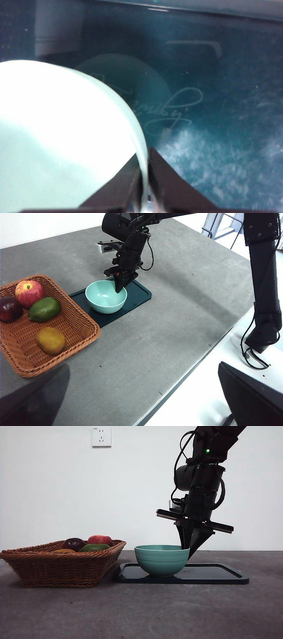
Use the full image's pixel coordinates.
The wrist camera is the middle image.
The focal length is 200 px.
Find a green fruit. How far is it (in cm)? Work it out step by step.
Position in the image: (44, 308)
Endpoints: (38, 300), (49, 319)
Span in pixels = sqrt((49 - 38)^2 + (319 - 300)^2) = 22 px
Real span ≈ 5.5 cm
Distance from the camera = focal length * real span / span in pixels = 200 * 5.5 / 22 = 50.0 cm
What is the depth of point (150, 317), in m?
0.636
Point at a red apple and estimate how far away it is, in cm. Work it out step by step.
Position in the image: (29, 293)
Endpoints: (21, 281), (35, 301)
Span in pixels = sqrt((35 - 21)^2 + (301 - 281)^2) = 24 px
Real span ≈ 6.7 cm
Distance from the camera = focal length * real span / span in pixels = 200 * 6.7 / 24 = 55.8 cm
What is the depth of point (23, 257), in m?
0.743
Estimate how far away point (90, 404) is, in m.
0.434
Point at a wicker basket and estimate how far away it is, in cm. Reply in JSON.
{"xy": [75, 324], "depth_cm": 53.7}
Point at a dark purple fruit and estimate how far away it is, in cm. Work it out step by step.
Position in the image: (9, 308)
Endpoints: (11, 296), (11, 322)
Span in pixels = 322 - 296 = 26 px
Real span ≈ 6.4 cm
Distance from the camera = focal length * real span / span in pixels = 200 * 6.4 / 26 = 49.2 cm
